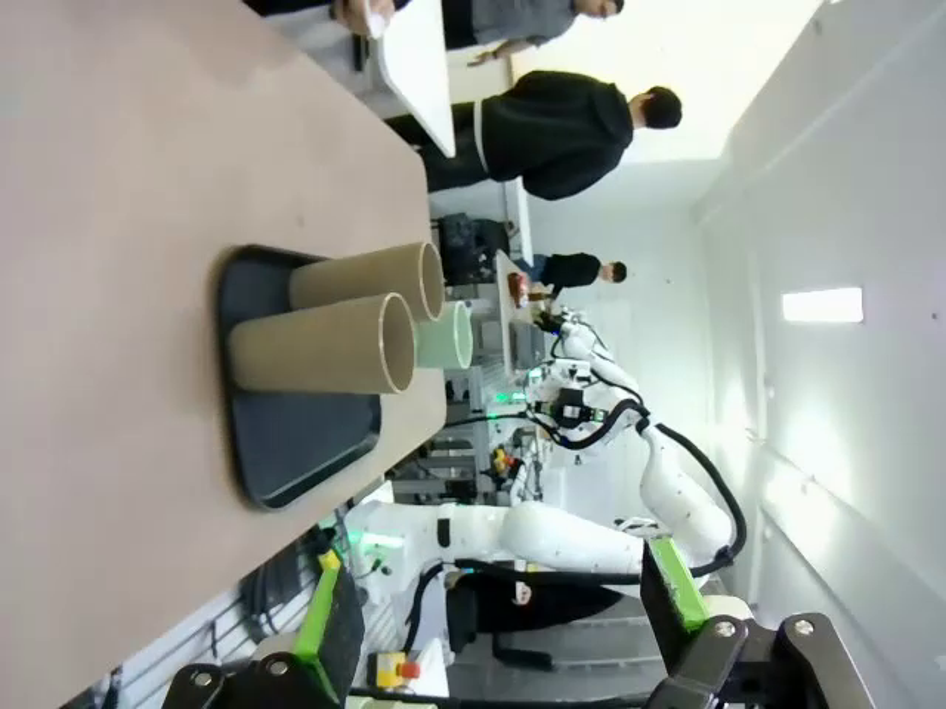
Would the part of the tray at [290, 439] be in the half of this photo touching the neighbouring image if the neighbour went on the right? no
If the image is split into two equal columns numbered 0 and 1 from the right, which holds the tray at [290, 439], column 0 or column 1? column 1
